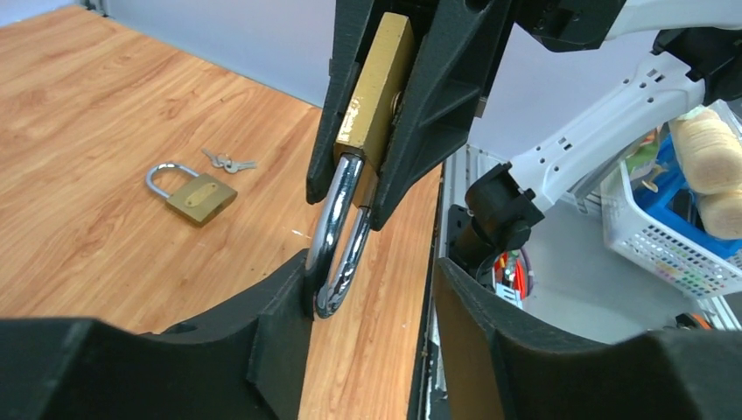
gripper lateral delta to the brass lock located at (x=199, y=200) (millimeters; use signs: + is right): -213
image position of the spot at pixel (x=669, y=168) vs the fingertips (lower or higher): higher
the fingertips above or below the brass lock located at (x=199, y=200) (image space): below
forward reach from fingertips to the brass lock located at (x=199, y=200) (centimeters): 21
